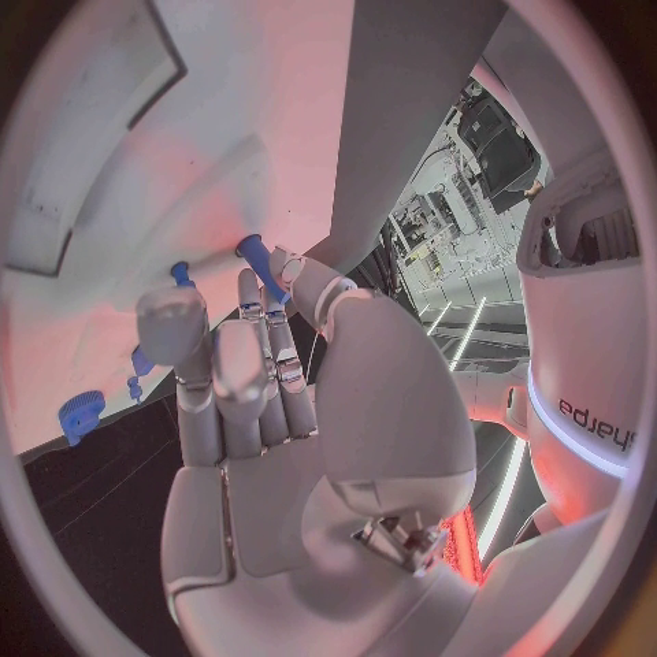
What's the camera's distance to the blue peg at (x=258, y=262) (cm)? The depth is 12 centimetres.
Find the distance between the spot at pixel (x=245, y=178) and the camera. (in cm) About 8 centimetres.
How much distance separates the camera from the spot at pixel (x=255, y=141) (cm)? About 6 centimetres.
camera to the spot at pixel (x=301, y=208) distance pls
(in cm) It's about 14 centimetres away.
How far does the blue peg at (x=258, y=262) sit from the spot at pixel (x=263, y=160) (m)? 0.05 metres or so.
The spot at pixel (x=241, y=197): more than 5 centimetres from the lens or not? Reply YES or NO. YES
